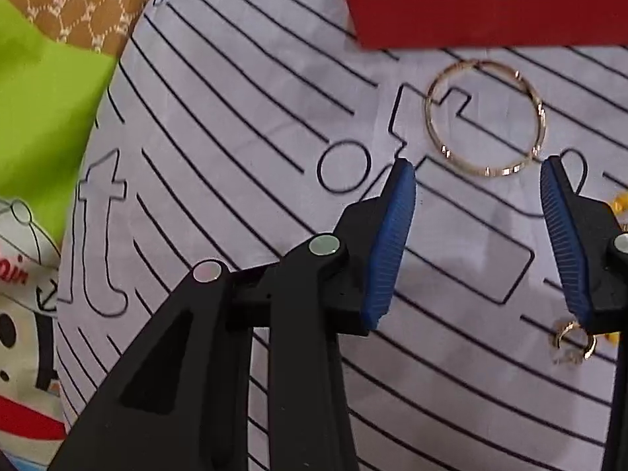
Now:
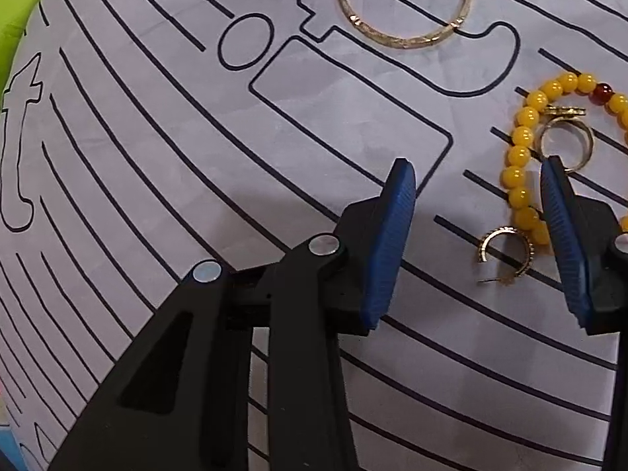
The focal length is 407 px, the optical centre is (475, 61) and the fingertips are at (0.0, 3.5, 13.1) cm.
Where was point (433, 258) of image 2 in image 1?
[520, 347]
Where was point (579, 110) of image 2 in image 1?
out of view
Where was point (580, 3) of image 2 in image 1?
out of view
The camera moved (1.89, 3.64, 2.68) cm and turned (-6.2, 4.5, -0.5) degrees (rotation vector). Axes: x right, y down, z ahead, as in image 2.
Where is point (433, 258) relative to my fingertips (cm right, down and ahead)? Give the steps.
In image 1: (520, 347)
Lens distortion: too large to triangulate
Depth ≈ 11.7 cm
Right of the camera ≈ -1.3 cm
Down from the camera ≈ 6.2 cm
Offset = (right, down, depth) − fingertips = (-1.3, 6.2, 11.7) − (0.0, 3.5, 13.1) = (-1.3, 2.7, -1.4) cm
Between the fingers? no
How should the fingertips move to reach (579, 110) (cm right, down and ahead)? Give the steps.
In image 1: out of view, so can't triangulate
Depth ≈ 13.8 cm
Right of the camera = (x − centre x) × depth / focal length = (579 − 475) × 13.8 / 407 = 3.5 cm
Down from the camera = (y − centre y) × depth / focal length = (110 − 61) × 13.8 / 407 = 1.7 cm
Offset = (right, down, depth) − fingertips = (3.5, 1.7, 13.8) − (0.0, 3.5, 13.1) = (3.5, -1.8, 0.7) cm
Between the fingers? maybe
